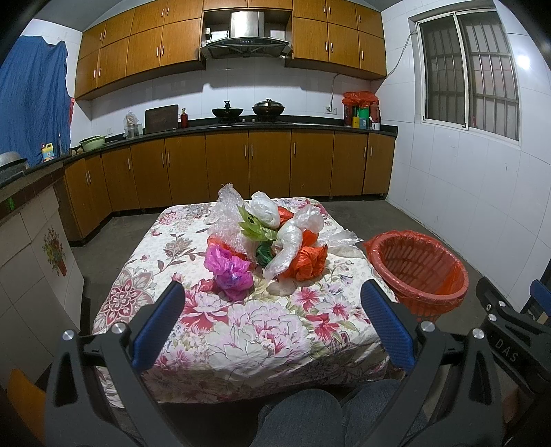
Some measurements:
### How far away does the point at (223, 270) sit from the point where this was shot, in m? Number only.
0.324

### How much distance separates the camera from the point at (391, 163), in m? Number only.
1.999

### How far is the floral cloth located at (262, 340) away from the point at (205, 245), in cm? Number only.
29.4

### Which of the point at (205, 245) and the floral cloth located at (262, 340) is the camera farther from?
point at (205, 245)

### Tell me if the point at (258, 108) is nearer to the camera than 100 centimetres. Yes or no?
No.

